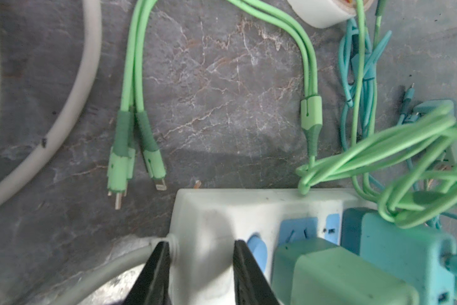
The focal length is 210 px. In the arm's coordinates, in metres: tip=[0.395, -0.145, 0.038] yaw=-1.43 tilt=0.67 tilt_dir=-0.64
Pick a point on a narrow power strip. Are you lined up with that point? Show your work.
Narrow power strip: at (207, 209)
Spot straight below the gripper: (198, 253)
Error right in the image: about 0.003 m
Error up in the image: about 0.020 m
Image right, in the arm's axes = (cos(yaw), sin(yaw)) = (cos(-1.43), sin(-1.43)) = (0.140, -0.990)
Image up, in the arm's axes = (-sin(yaw), cos(yaw)) = (0.990, 0.140)
Move = error right * image right + error up * image up = 0.003 * (0.140, -0.990) + 0.020 * (0.990, 0.140) = (0.020, 0.000) m
Goal = tip + move = (0.395, -0.145) + (0.020, 0.000) = (0.415, -0.145) m
Length of the move = sqrt(0.020^2 + 0.000^2) = 0.02000 m
Lined up (within 0.02 m)? 0.02000 >= 0.02, so no
